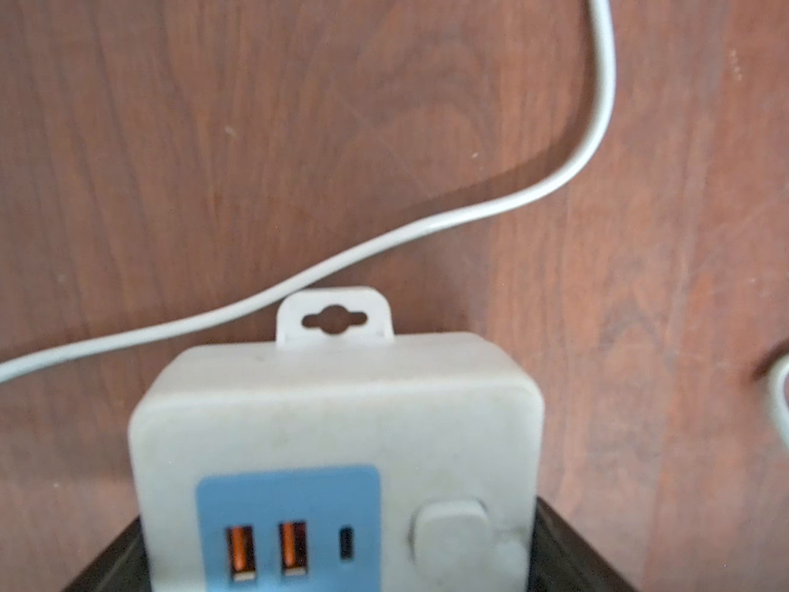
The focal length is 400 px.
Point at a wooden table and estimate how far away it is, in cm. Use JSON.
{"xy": [94, 103], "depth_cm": 8.3}
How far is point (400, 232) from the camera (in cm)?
9.3
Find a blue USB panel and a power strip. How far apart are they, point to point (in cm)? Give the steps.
Blue USB panel: at (288, 494), depth ≈ 6.7 cm
Power strip: at (336, 407), depth ≈ 6.6 cm
Gap in the image plane ≈ 1.6 cm
Depth gap = 6.7 − 6.6 = 0.1 cm
Total distance = √(gap in the image plane² + depth gap²) = √(1.6² + 0.1²) = 1.6 cm
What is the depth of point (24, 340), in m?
0.091
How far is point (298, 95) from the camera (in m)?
0.087
